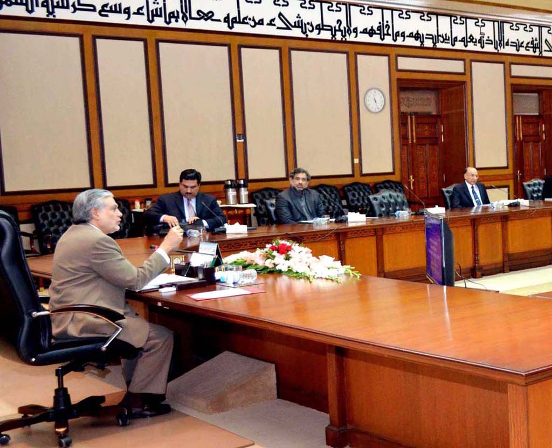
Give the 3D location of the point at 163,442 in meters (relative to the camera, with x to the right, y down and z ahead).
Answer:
(-0.49, 0.95, 3.09)

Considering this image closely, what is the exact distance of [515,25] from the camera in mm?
11656

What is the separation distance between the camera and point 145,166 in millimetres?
8312

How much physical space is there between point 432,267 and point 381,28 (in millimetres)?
7283

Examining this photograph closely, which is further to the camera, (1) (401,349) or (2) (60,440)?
(2) (60,440)

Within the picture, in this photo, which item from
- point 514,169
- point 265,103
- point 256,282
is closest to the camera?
point 256,282

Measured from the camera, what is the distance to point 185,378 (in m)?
3.86

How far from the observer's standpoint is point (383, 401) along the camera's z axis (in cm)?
281

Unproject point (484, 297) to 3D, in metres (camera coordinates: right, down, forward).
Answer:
(0.85, 0.30, 2.90)

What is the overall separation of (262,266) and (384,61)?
7.04 metres

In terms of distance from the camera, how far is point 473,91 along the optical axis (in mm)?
11219

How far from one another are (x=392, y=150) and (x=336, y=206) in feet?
5.78

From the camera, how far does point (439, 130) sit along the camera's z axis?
11.5 m

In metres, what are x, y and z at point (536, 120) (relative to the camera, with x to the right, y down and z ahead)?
(4.60, -1.83, 12.53)

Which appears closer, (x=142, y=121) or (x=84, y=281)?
(x=84, y=281)

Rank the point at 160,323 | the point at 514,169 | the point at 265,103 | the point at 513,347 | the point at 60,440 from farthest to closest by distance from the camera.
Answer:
the point at 514,169, the point at 265,103, the point at 160,323, the point at 60,440, the point at 513,347

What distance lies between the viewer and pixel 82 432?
3.24m

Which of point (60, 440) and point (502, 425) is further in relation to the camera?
point (60, 440)

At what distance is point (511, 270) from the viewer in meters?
7.33

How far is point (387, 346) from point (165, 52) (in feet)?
22.6

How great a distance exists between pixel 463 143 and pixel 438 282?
27.0 feet

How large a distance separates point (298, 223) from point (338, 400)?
3.94 m

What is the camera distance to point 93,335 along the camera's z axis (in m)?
3.10
